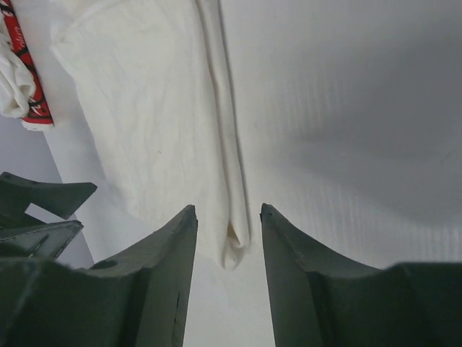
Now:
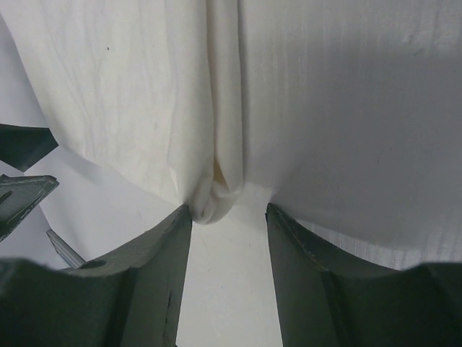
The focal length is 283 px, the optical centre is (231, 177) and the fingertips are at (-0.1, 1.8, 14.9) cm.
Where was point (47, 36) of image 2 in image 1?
[117, 139]
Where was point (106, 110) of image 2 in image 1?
[155, 187]
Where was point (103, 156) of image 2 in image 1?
[152, 218]
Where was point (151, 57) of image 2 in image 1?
[186, 162]
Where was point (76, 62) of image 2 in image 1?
[137, 155]
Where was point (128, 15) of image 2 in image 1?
[172, 137]
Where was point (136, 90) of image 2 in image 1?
[176, 178]
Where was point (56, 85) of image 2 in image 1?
[120, 167]
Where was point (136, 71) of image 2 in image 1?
[176, 167]
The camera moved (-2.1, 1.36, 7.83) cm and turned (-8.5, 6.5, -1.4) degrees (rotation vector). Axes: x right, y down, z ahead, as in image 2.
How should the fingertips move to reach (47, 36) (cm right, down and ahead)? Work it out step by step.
In image 1: (117, 139)
Lens distortion: small
Without the rotation = (117, 139) rotated by (8.5, -6.5, 1.4) degrees = (75, 88)
Shift in y = 88 - 36 = 52 px
Pixels from centre = 88 - 177 = -89 px
Depth = (focal length × move down - pixels from centre × move ahead) / shift = (283 × 1.36 - (-89) × 7.83) / 52 = (384.88 - (-696.87)) / 52 = 1081.75 / 52 = 20.8 cm
Right of the camera ≈ -13.8 cm
Down from the camera ≈ -10.5 cm
From the fingertips = (right, down, depth) - fingertips = (-13.8, -10.5, 20.8) - (-0.1, 1.8, 14.9) = (-13.7, -12.3, 5.9) cm
Is that point where the fingertips would close? no
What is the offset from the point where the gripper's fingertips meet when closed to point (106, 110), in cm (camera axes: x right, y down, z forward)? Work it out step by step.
In image 1: (155, 187)
Lens distortion: small
Without the rotation = (155, 187) rotated by (8.5, -6.5, 1.4) degrees = (119, 142)
Shift in y = 142 - 110 = 32 px
Pixels from centre = 142 - 177 = -35 px
Depth = (focal length × move down - pixels from centre × move ahead) / shift = (283 × 1.36 - (-35) × 7.83) / 32 = (384.88 - (-274.05)) / 32 = 658.93 / 32 = 20.6 cm
Right of the camera = (x - centre x) × depth / focal length = (106 - 231) × 20.6 / 283 = -9.1 cm
Down from the camera = (y - centre y) × depth / focal length = (110 - 177) × 20.6 / 283 = -4.9 cm
From the fingertips = (right, down, depth) - fingertips = (-9.1, -4.9, 20.6) - (-0.1, 1.8, 14.9) = (-9.0, -6.7, 5.7) cm
Is that point where the fingertips would close? no
